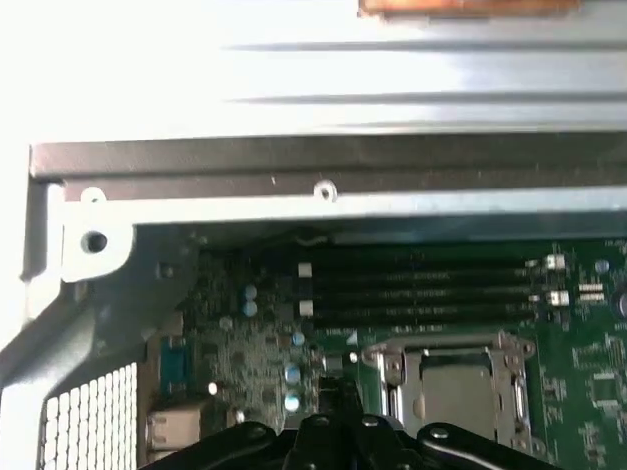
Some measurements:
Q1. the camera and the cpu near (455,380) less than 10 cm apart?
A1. Nope.

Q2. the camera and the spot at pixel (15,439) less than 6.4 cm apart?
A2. Nope.

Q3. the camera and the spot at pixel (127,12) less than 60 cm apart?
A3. Yep.

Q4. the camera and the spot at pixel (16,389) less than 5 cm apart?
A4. Nope.

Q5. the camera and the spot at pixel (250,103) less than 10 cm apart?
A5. Nope.

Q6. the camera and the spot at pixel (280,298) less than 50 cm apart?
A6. Yep.

